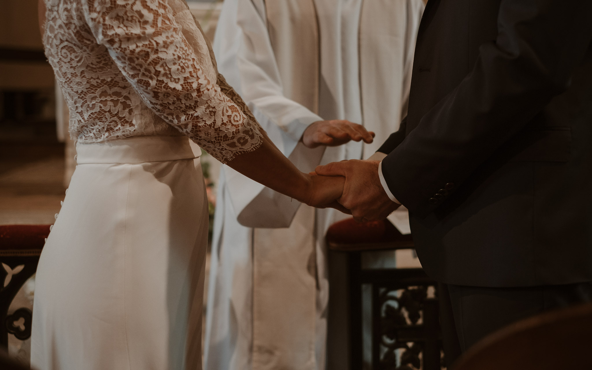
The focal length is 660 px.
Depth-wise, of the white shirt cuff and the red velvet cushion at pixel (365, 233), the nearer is the white shirt cuff.
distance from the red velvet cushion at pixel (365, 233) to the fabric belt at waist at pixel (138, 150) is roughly 2.9 feet
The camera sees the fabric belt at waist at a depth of 4.1 feet.
